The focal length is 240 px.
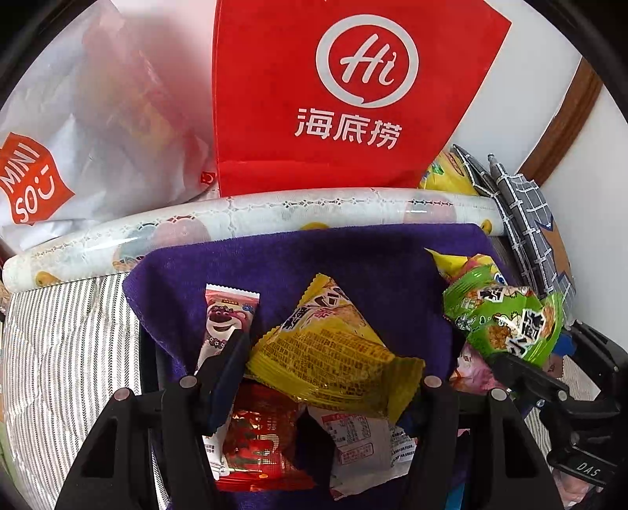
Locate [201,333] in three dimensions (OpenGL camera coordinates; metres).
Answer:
(-0.072, -0.040, -0.146)

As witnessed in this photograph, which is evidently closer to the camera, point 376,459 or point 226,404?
point 226,404

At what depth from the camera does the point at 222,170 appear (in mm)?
187

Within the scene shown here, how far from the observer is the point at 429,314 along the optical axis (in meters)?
0.187

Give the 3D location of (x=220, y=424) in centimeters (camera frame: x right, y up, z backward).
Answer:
(-3.1, -5.3, -6.8)

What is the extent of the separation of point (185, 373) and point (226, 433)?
1.68 inches

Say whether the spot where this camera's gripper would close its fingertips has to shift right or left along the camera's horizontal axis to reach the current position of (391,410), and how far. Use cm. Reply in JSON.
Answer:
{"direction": "right", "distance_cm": 3.0}

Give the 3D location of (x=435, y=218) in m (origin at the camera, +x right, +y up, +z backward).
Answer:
(0.124, 0.054, -0.212)

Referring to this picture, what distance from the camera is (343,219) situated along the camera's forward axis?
182mm

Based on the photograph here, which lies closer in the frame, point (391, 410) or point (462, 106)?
point (391, 410)

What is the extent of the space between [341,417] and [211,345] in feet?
0.273

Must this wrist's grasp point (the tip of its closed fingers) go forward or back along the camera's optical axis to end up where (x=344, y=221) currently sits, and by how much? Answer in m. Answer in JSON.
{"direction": "forward", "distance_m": 0.052}

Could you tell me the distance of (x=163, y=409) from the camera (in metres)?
0.057

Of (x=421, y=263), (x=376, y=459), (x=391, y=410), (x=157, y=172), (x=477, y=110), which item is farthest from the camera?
(x=477, y=110)

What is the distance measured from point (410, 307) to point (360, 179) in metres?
0.132

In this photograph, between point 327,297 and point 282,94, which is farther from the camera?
point 282,94

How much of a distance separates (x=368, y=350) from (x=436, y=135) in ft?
0.719

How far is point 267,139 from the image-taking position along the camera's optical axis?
17.2 cm

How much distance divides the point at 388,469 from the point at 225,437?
101mm

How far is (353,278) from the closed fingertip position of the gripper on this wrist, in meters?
0.072

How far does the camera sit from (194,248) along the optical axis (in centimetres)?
14.6

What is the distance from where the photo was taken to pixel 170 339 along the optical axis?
0.122 m

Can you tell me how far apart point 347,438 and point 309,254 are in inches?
4.97

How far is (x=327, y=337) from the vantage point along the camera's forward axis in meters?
0.091

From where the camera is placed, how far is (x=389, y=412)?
7.4 cm

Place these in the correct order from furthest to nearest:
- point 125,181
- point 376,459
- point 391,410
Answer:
point 125,181 > point 376,459 > point 391,410

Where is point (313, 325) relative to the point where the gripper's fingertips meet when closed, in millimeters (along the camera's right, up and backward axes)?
(2, 14, 35)
